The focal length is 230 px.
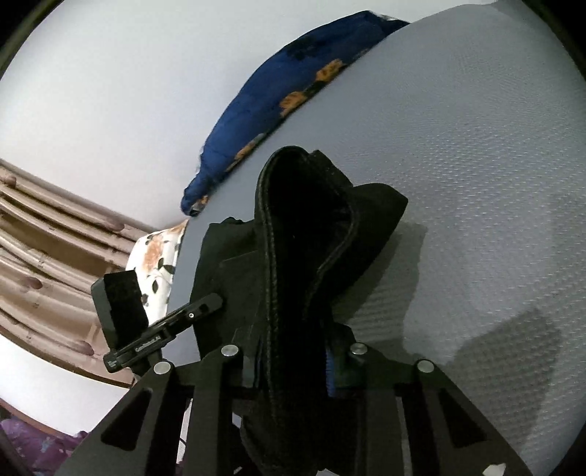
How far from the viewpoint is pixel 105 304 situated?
192mm

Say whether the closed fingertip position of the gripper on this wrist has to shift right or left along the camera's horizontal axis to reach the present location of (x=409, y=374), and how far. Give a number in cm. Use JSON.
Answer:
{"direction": "right", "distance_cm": 4.2}

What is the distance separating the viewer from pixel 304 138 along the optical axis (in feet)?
1.12

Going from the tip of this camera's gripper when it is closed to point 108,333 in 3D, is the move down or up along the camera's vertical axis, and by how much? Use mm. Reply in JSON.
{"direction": "down", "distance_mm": 62}

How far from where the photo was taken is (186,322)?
22.1cm

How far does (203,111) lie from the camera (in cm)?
52.1

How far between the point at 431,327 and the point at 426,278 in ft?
0.11

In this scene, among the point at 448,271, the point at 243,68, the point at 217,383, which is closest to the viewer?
the point at 217,383

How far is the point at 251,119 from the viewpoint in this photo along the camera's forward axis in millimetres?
451

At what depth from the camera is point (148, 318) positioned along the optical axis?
2.435 feet

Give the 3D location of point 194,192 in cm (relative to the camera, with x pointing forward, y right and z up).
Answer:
(70.2, -33.4, 19.5)

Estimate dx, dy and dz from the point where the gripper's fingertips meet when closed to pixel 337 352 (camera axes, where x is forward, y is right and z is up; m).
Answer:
(-0.048, 0.017, -0.004)

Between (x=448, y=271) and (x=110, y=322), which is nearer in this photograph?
(x=448, y=271)

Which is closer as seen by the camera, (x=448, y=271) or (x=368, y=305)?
(x=448, y=271)

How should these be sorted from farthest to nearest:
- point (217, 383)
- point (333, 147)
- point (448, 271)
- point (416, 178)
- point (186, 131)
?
point (186, 131), point (333, 147), point (416, 178), point (448, 271), point (217, 383)

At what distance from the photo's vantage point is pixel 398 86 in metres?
0.21

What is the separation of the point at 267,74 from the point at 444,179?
16.55 inches

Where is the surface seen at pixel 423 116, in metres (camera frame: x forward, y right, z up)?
(0.172, 0.133, 0.135)

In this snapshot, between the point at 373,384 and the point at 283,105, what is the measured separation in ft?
1.64

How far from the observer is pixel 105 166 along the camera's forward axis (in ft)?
2.15

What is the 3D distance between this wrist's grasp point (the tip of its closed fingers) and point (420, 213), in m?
0.12

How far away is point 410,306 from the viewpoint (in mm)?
140

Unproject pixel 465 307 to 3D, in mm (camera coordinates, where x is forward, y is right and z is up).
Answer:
(109, 108, -36)

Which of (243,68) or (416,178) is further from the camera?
(243,68)

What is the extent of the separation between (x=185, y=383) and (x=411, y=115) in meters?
0.28

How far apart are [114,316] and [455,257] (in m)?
0.34

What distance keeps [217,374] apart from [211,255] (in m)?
0.23
